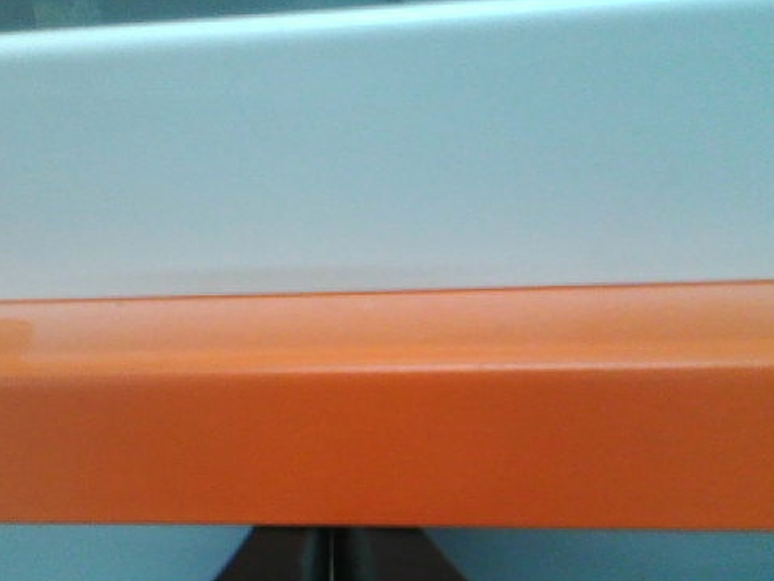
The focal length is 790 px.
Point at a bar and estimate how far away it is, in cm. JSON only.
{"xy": [326, 417], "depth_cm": 8.7}
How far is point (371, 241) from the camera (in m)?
0.11
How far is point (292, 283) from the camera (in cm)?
10.9
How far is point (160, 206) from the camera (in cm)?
10.6
